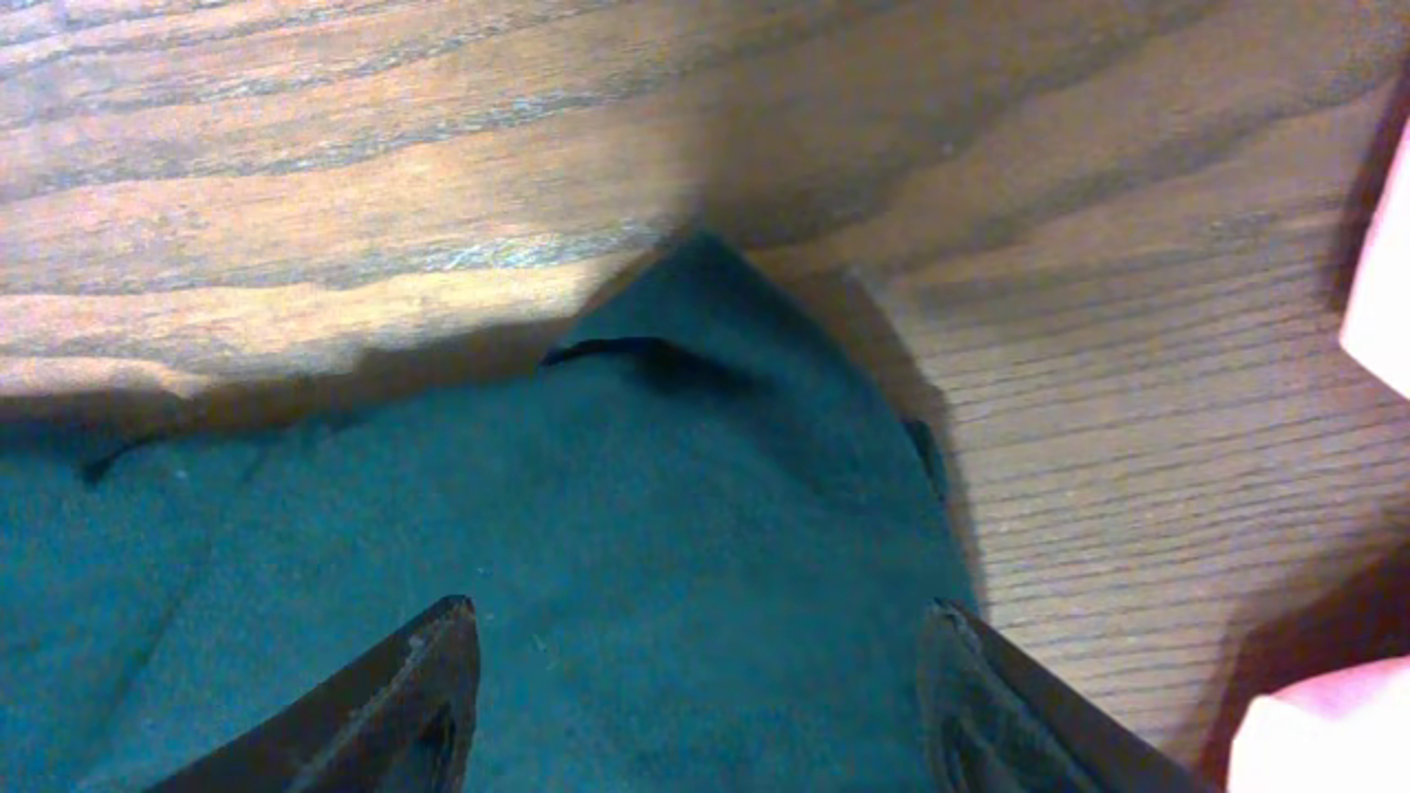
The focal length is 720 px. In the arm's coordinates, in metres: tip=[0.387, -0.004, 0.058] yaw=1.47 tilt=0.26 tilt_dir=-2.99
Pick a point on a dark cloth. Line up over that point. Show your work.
Dark cloth: at (673, 496)
Going straight down, the gripper lands at: (718, 505)
Gap right in the picture: about -0.010 m
Gap up in the picture: about 0.002 m
Picture right, in the arm's axes = (cos(yaw), sin(yaw)) = (cos(1.47), sin(1.47)) = (0.101, 0.995)
Picture up, in the arm's axes = (-sin(yaw), cos(yaw)) = (-0.995, 0.101)
Move = gap right * picture right + gap up * picture up = -0.010 * (0.101, 0.995) + 0.002 * (-0.995, 0.101) = (-0.003, -0.010) m
New position = tip + move = (0.387, -0.004) + (-0.003, -0.010) = (0.384, -0.014) m
Length of the move = sqrt((-0.003)^2 + (-0.010)^2) = 0.010 m
Already lined up (within 0.02 m)? 0.010 < 0.02, so yes
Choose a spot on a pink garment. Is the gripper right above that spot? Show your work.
Pink garment: at (1325, 734)
Going straight down, the gripper lands at: (718, 505)
Gap right in the picture: about 0.123 m
Gap up in the picture: about -0.041 m
Picture right, in the arm's axes = (cos(yaw), sin(yaw)) = (cos(1.47), sin(1.47)) = (0.101, 0.995)
Picture up, in the arm's axes = (-sin(yaw), cos(yaw)) = (-0.995, 0.101)
Move = gap right * picture right + gap up * picture up = 0.123 * (0.101, 0.995) + (-0.041) * (-0.995, 0.101) = (0.053, 0.118) m
New position = tip + move = (0.387, -0.004) + (0.053, 0.118) = (0.440, 0.114) m
Length of the move = sqrt(0.053^2 + 0.118^2) = 0.129 m
Lined up (within 0.02 m)? 0.129 >= 0.02, so no
